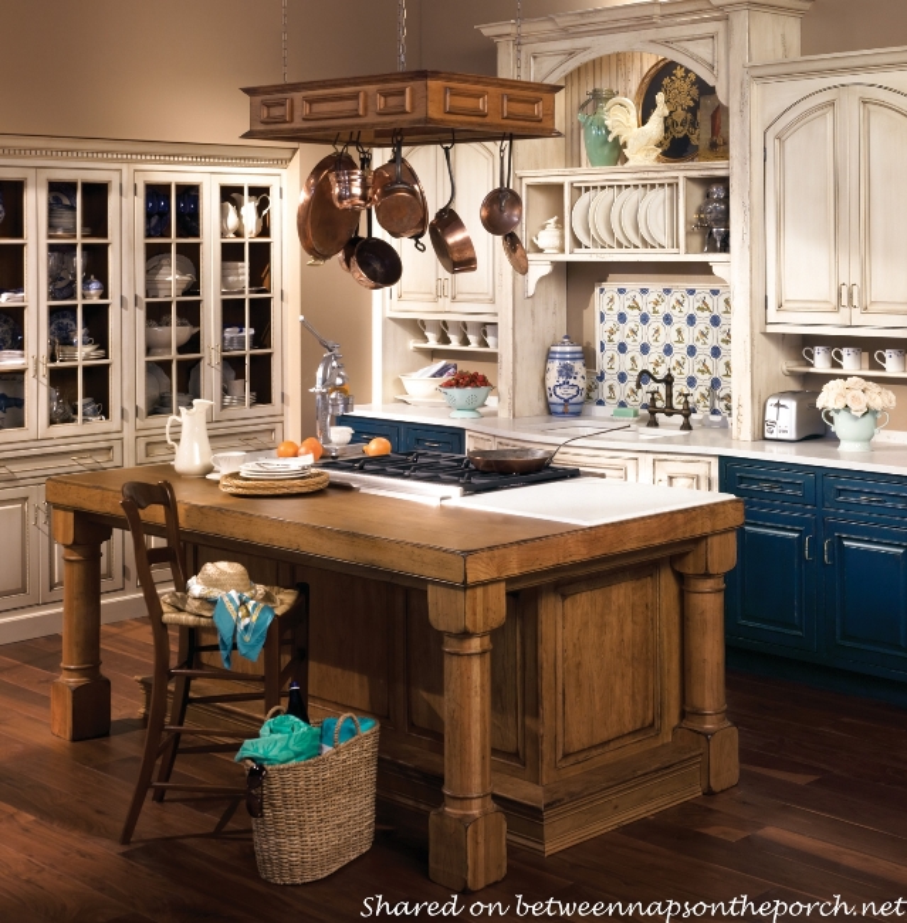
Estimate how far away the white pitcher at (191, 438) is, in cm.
505.5
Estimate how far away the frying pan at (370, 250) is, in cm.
448.4
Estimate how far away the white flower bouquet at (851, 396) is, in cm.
561.7
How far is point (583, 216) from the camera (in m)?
6.574
